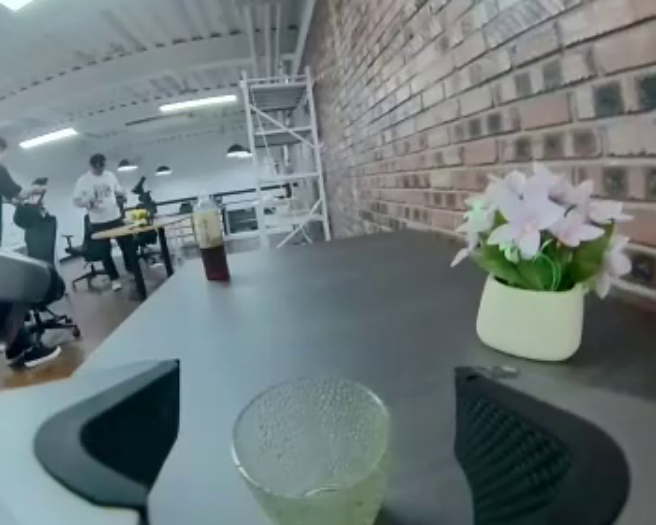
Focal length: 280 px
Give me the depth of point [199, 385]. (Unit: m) 0.301 m
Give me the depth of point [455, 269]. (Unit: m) 0.561 m
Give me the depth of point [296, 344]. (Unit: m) 0.376 m
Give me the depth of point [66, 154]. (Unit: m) 3.800 m
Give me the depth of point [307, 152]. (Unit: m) 3.075 m
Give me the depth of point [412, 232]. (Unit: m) 0.940 m
